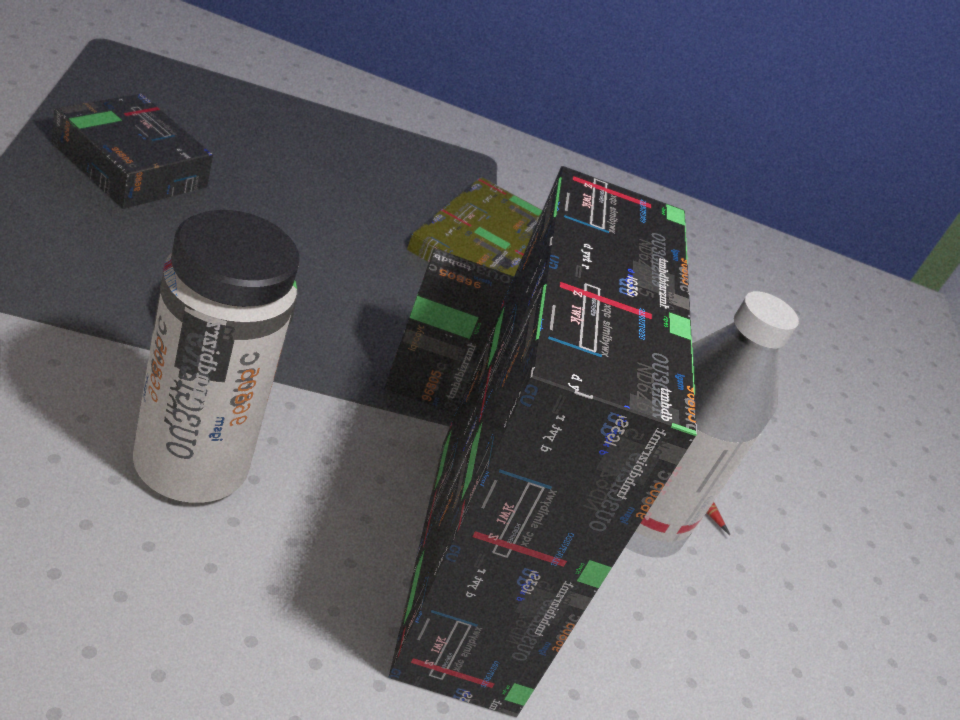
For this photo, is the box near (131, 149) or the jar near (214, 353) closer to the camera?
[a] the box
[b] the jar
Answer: b
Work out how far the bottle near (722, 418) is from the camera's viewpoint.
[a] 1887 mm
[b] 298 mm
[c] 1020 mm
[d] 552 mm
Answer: d
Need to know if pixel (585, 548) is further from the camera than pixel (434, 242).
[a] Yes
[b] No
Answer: b
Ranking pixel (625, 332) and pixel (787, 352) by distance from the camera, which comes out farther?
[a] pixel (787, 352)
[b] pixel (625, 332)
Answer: a
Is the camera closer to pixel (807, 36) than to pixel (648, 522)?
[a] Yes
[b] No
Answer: b
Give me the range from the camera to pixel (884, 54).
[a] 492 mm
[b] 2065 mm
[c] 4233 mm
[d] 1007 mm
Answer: d
